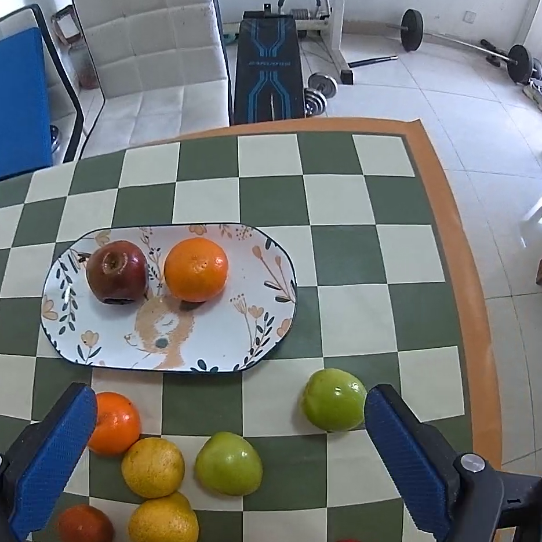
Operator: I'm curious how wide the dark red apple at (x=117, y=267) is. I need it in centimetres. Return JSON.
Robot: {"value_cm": 6.1}
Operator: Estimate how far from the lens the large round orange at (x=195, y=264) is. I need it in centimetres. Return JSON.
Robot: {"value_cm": 32.9}
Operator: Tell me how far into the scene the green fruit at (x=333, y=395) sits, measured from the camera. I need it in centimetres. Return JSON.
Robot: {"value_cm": 27.8}
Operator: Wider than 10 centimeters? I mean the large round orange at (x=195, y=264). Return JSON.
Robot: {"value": false}
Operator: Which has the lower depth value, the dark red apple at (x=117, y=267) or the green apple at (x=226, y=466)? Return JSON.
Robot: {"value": "green apple"}
